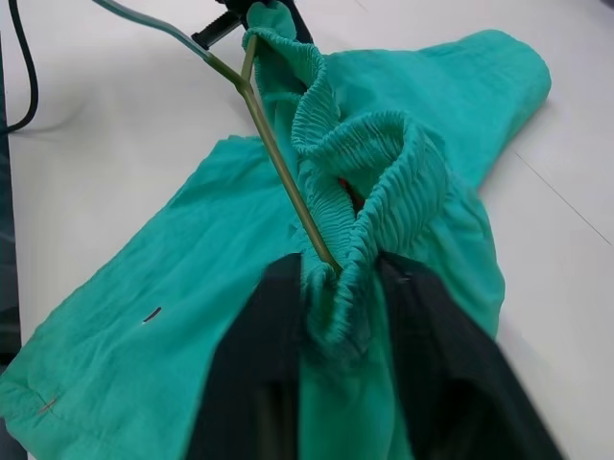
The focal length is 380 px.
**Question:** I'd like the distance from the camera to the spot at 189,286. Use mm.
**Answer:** The spot at 189,286 sits about 208 millimetres away.

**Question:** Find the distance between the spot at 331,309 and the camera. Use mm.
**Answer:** Its depth is about 91 millimetres.

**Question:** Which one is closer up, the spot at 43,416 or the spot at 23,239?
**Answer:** The spot at 43,416, by the look of it.

